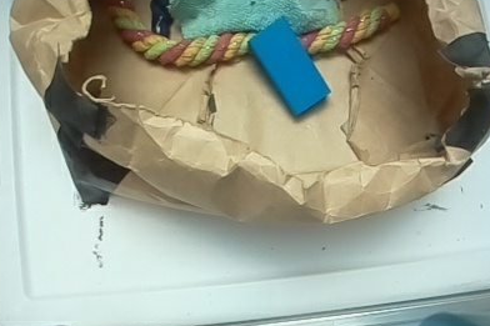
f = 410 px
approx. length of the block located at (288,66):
6.4 centimetres
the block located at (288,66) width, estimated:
3.2 centimetres
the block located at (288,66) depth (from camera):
28.6 centimetres
